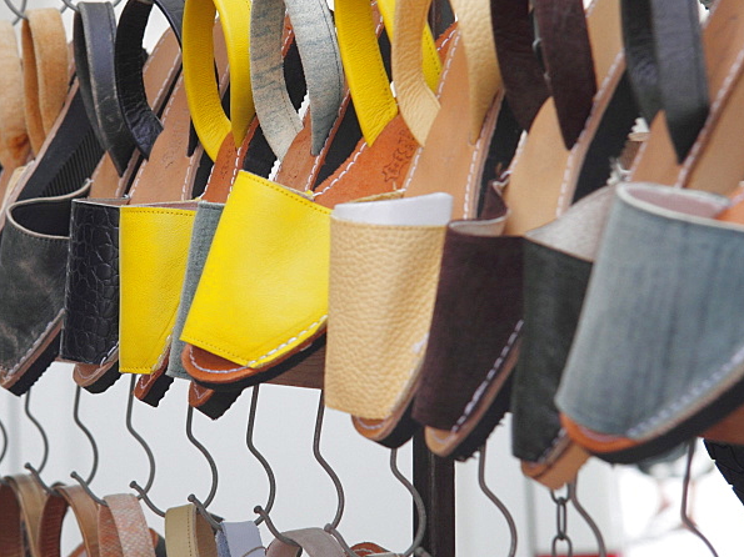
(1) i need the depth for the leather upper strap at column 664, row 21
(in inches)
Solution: The leather upper strap at column 664, row 21 appears at a camera distance of 29.0 inches.
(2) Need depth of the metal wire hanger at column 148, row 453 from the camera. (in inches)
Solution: The metal wire hanger at column 148, row 453 is at a depth of 44.2 inches.
